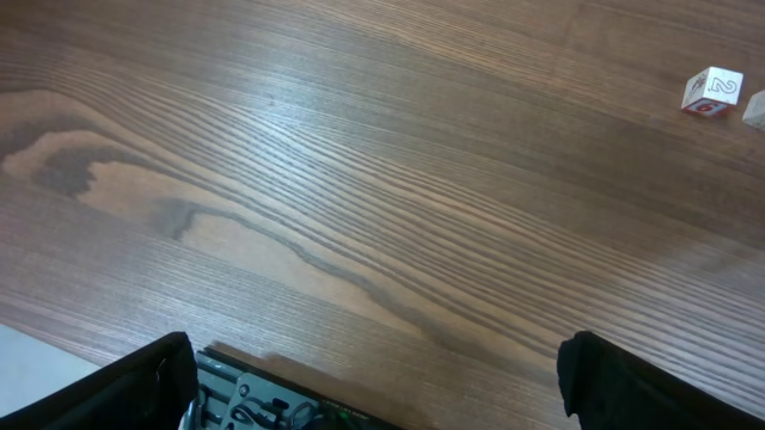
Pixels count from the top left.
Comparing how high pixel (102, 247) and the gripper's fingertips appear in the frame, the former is higher.
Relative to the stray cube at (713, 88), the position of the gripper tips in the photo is lower.
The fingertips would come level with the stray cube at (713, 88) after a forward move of 29.1 cm.
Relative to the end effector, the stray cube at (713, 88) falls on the right.
